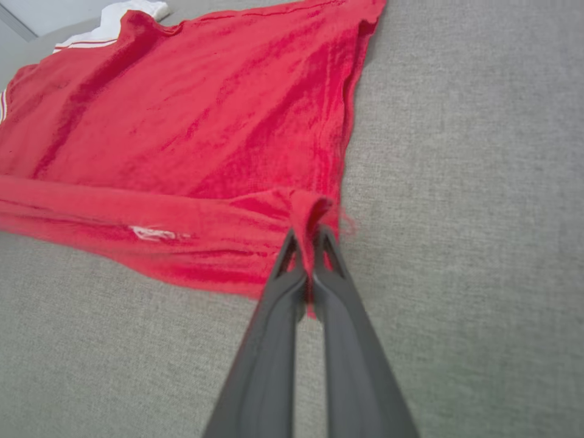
[request] Give me the range from the camera to the spot at (166, 393).
[reply] Approximately 6.3 inches.
[request] The spot at (305, 410) closer than 2.9 inches to the lens?
[reply] no
[request] When you look at this photo, can you tell me which of the two, the spot at (542, 152) or the spot at (318, 30), is positioned farther away from the camera that took it?
[reply] It's the spot at (318, 30).
[request] How much is the distance from the spot at (519, 30) to the spot at (513, 99)?
[reply] Roughly 2.4 inches.
[request] Figure out whether the spot at (448, 393) or the spot at (513, 99) is nearer the camera.
[reply] the spot at (448, 393)
[request] How far into the scene is the spot at (519, 30), counting from the camera?
[reply] I'd estimate 6.9 inches.
[request] So how far is the spot at (305, 410) from the spot at (542, 152)?
[reply] They're about 6.7 inches apart.
